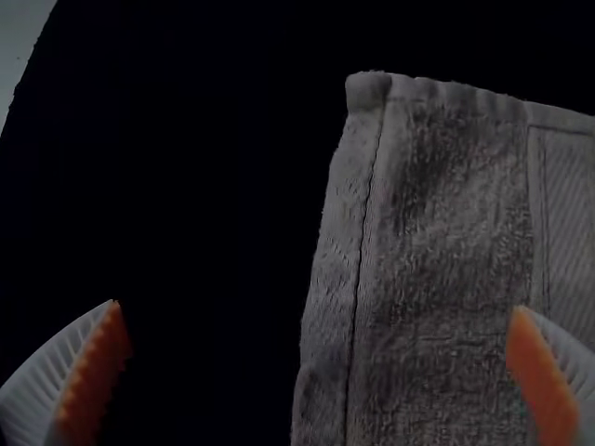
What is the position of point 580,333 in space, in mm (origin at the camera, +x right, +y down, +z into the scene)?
(75, 29, 129)

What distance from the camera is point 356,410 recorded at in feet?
0.41

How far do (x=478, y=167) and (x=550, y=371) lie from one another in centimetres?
7.2

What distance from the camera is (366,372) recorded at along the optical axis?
12.8cm

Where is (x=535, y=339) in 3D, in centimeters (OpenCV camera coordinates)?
(4.8, 2.4, 10.4)

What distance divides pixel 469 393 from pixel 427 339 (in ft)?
0.06

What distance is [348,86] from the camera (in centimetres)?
15.8

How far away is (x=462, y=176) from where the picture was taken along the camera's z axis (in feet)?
0.48

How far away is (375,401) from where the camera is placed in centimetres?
12.5

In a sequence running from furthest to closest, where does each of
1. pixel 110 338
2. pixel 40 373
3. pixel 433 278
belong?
pixel 433 278
pixel 110 338
pixel 40 373

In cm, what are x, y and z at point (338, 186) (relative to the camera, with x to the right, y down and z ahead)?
(0.5, -1.3, 14.6)

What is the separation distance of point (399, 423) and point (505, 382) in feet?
0.10

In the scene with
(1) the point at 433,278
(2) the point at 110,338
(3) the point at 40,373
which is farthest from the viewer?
(1) the point at 433,278

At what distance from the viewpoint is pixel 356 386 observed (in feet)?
0.41

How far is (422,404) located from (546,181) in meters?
0.08

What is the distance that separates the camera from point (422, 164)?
0.15 metres

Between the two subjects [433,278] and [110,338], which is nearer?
[110,338]

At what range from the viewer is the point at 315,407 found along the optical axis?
12.5cm

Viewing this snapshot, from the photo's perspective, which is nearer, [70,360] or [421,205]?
[70,360]

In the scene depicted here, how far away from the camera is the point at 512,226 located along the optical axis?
14.0 cm

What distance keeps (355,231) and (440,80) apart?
0.06 metres

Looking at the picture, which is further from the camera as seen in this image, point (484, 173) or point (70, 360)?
point (484, 173)

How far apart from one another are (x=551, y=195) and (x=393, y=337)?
67 millimetres
